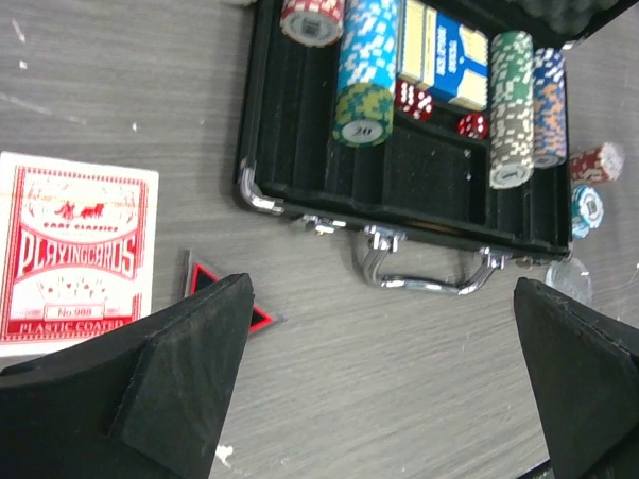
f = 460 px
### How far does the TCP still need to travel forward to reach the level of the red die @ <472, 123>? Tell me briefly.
Estimated 0.223 metres.

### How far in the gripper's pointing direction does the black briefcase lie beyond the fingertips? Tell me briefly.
That'd be 0.160 metres.

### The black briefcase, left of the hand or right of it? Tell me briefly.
Looks like right.

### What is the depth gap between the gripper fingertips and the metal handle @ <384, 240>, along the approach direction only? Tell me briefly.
About 0.105 metres.

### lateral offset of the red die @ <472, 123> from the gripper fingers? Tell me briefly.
About 0.072 metres to the right, I think.

